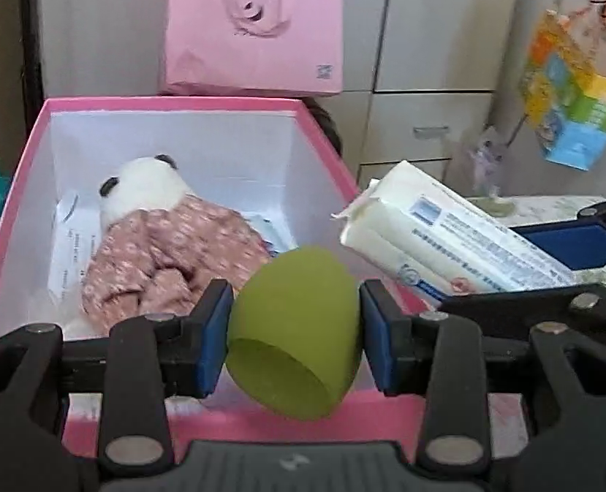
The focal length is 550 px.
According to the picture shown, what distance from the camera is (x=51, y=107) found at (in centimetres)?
37.7

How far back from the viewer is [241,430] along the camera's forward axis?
0.191m

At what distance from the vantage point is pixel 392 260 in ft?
0.612

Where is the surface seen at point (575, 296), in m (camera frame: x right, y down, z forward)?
(0.076, 0.016, 0.140)

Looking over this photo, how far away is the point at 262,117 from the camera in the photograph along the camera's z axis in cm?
42.6

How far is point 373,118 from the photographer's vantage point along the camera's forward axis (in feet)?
4.004

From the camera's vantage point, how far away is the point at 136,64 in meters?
0.984

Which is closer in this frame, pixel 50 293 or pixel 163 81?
pixel 50 293

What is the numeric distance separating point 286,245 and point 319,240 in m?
0.050

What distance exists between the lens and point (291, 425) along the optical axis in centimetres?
19.8

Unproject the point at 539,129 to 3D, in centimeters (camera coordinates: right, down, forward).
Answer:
(45.8, -21.3, 96.9)

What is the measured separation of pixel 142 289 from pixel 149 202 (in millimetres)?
81

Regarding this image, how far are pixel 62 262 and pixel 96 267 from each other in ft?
0.378

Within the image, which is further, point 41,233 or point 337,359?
point 41,233

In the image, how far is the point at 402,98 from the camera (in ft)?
3.969

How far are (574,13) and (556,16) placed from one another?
0.039 metres

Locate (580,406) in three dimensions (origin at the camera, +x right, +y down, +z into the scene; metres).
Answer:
(0.039, 0.024, 0.069)

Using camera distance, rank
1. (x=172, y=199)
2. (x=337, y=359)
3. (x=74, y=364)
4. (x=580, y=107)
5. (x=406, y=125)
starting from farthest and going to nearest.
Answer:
(x=406, y=125)
(x=580, y=107)
(x=172, y=199)
(x=337, y=359)
(x=74, y=364)

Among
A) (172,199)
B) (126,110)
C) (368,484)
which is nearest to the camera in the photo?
(368,484)

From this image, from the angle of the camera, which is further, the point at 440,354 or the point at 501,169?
the point at 501,169

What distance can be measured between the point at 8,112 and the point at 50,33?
1.161 feet

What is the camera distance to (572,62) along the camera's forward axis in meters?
0.861

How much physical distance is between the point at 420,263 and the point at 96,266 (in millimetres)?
194
